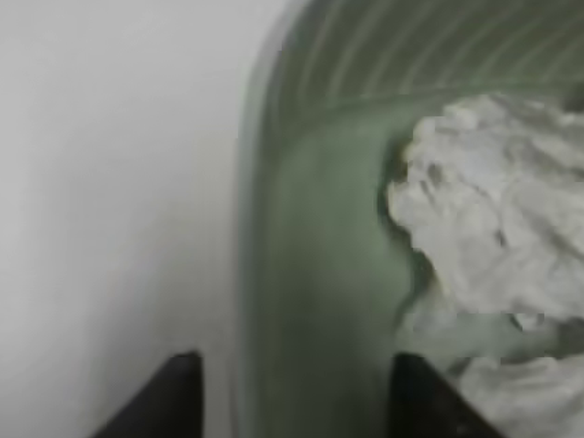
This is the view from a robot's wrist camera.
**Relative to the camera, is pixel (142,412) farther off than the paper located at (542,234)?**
no

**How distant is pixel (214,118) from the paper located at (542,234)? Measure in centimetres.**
8.1 centimetres

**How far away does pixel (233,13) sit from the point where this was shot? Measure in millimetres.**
165 millimetres

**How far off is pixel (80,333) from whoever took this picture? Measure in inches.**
6.2 inches

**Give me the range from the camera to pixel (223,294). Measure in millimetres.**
165 millimetres

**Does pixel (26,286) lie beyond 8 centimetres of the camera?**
yes

